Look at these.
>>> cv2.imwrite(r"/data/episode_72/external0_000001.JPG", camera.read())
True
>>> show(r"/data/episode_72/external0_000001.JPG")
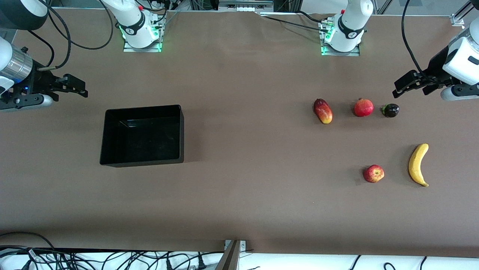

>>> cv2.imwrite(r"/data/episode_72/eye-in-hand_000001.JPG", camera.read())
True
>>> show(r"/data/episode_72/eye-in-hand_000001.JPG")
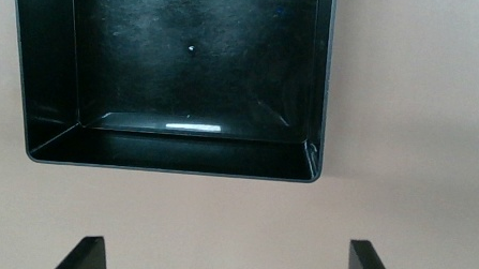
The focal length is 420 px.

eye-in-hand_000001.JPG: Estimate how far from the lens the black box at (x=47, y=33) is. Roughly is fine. Somewhere near 46 centimeters.
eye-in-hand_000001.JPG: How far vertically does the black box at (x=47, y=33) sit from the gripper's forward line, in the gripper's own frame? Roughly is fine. You need 10 centimeters up.
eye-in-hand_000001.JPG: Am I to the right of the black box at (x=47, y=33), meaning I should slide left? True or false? true
